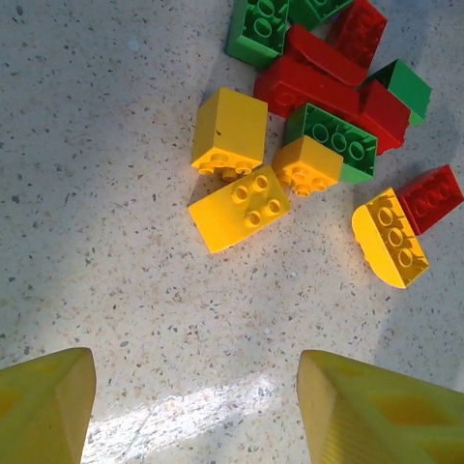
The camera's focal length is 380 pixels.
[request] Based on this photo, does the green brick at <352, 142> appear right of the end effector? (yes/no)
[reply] Yes.
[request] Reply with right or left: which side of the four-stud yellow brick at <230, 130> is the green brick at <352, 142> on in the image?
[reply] right
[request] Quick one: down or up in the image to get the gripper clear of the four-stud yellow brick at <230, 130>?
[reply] down
